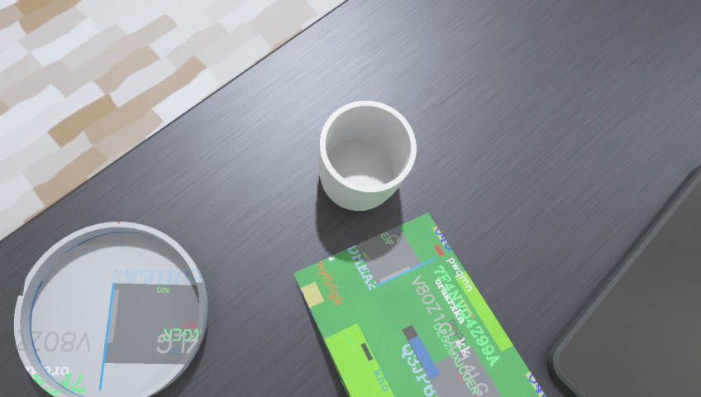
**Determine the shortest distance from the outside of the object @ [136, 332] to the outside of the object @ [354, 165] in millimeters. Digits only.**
66

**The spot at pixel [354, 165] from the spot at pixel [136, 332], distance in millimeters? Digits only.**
120

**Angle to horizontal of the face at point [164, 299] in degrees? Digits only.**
0

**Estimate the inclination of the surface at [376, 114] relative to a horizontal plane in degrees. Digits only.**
90

